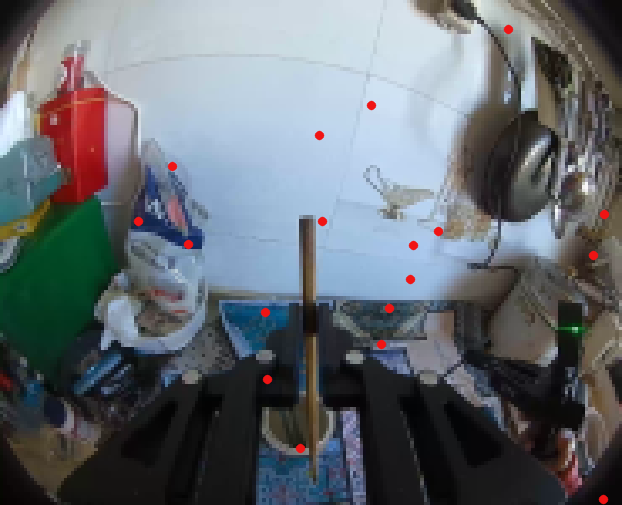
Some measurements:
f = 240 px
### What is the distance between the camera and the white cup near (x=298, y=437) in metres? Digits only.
0.257

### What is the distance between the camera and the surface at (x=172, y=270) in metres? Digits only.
0.287

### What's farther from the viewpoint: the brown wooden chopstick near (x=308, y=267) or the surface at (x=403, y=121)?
surface at (x=403, y=121)

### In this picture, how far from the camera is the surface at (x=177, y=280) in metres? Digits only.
0.296

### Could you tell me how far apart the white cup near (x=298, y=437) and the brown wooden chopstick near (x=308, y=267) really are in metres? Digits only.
0.286

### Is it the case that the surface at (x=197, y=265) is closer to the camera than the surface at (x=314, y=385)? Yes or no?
no

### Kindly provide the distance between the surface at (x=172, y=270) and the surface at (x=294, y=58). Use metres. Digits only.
0.334

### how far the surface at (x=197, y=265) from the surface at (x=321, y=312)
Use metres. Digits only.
0.267

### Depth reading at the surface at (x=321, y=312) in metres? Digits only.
0.110

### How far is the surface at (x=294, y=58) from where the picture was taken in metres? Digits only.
0.245

